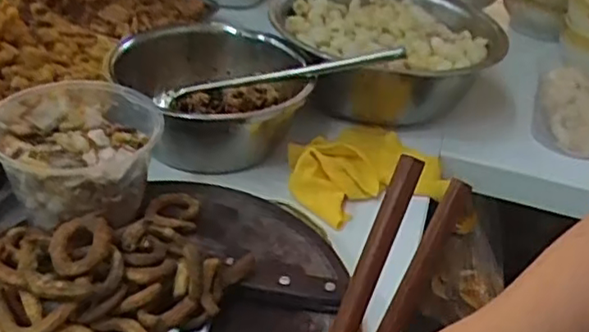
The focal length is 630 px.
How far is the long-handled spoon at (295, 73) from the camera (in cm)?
83.4
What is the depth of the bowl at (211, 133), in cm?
85.4
